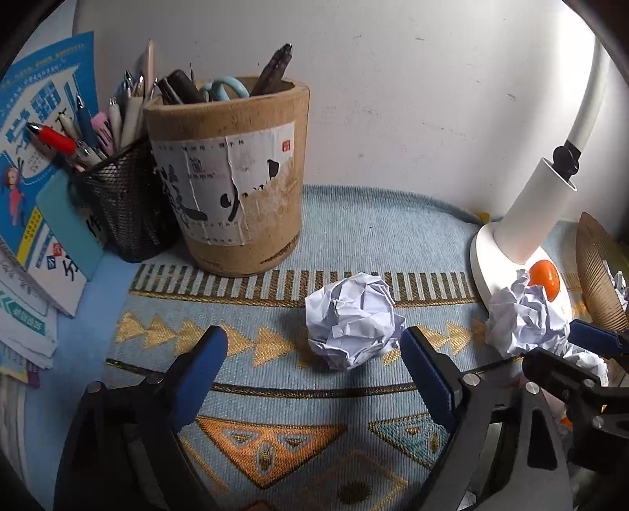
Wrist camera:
The real-world distance between the spot at (505, 261) and the crumpled paper ball seen at (354, 320) is approximately 0.18 metres.
The range from the camera to the crumpled paper ball seen at (354, 320) is 0.11 metres.
The real-world distance between the spot at (166, 149) and the spot at (430, 420) is approximately 0.21 metres.
The 3D distance between the spot at (412, 431) and the spot at (133, 181) comes to 0.25 metres.
